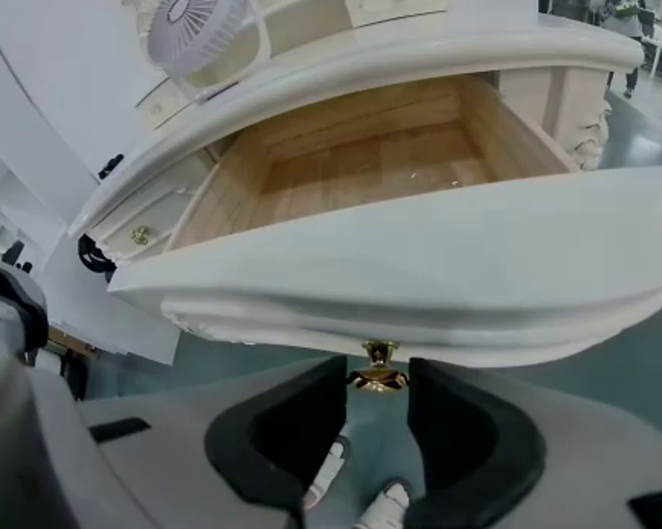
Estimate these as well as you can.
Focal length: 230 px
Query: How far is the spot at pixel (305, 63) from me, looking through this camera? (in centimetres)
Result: 15.5 centimetres.
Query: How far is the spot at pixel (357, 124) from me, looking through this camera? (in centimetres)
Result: 28.0 centimetres.
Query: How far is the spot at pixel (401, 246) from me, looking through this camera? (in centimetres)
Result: 7.6 centimetres.
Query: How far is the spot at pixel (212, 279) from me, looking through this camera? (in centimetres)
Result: 11.3 centimetres.
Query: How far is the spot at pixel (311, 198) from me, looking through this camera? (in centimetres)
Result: 27.8 centimetres.
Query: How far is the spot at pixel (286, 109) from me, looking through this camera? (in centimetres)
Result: 18.1 centimetres.
